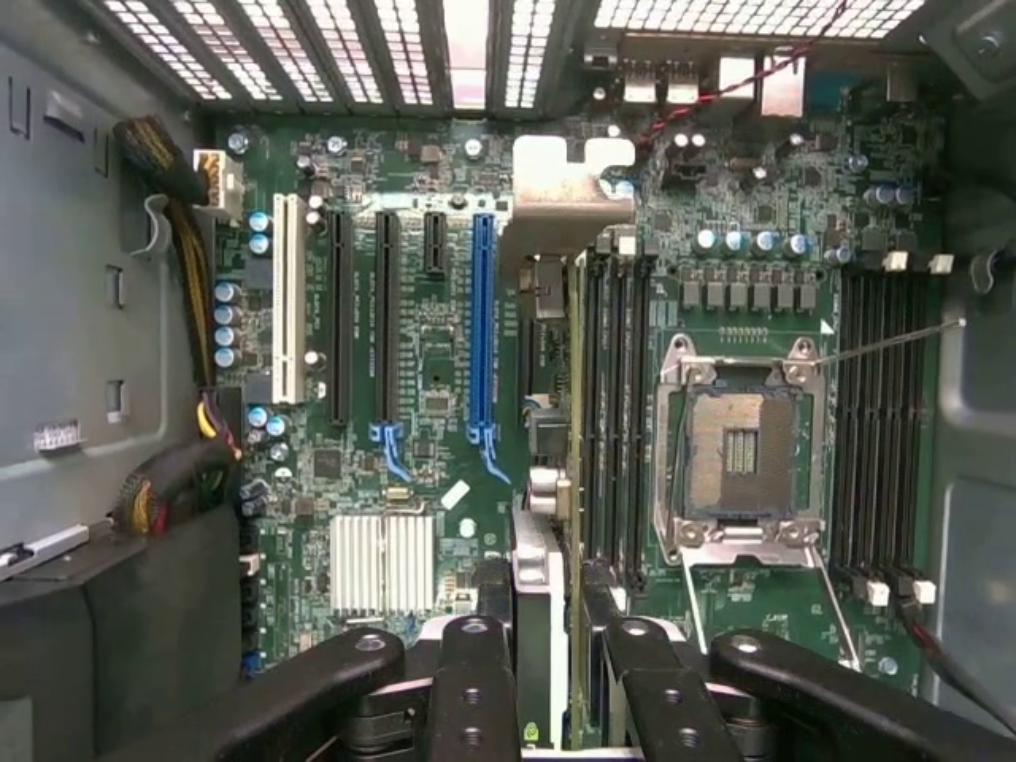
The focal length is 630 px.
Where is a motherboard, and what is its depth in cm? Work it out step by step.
Position in the image: (407, 396)
Edges: (220, 379), (872, 398)
Apparent size = √((872 − 220)² + (398 − 379)²) = 652 px
Real size ≈ 28.6 cm
Depth = focal length × real size ÷ apparent size = 630 × 28.6 ÷ 652 = 27.6 cm
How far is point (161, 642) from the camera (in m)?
0.19
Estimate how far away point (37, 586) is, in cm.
15.4
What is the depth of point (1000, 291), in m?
0.25
